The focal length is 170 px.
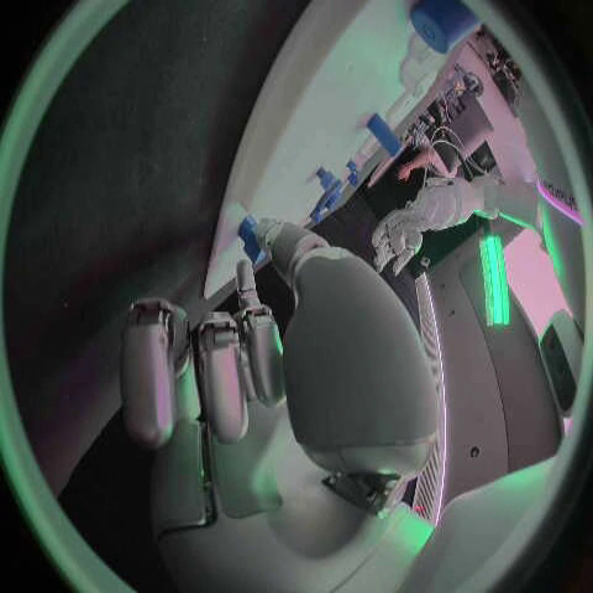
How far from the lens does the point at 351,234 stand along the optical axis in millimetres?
1508

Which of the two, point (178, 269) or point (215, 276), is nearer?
point (178, 269)

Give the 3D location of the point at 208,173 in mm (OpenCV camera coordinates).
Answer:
(-41, -49, 68)

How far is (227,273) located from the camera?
0.177m

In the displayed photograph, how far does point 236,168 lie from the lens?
76 mm

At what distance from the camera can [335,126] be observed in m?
0.086

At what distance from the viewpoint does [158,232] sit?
65 millimetres

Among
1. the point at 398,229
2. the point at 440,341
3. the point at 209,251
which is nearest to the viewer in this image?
the point at 209,251

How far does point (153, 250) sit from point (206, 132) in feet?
0.179

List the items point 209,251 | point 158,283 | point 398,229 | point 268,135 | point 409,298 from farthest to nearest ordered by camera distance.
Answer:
point 409,298
point 398,229
point 209,251
point 158,283
point 268,135

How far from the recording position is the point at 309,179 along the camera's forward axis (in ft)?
0.435

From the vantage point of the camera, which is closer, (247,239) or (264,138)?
(264,138)

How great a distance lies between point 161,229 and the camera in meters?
0.065

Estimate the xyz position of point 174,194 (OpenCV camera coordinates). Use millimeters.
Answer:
(-53, -37, 59)

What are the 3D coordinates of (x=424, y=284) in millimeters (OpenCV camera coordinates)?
(2101, -152, 2153)

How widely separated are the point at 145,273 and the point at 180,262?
1.09 inches

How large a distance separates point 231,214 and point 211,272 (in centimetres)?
5.7

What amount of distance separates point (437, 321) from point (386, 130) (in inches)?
88.19

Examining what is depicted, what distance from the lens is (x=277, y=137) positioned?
6.2 centimetres

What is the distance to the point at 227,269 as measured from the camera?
170 mm

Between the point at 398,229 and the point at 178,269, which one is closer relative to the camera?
the point at 178,269

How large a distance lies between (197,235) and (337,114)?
106mm

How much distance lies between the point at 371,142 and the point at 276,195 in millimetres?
208
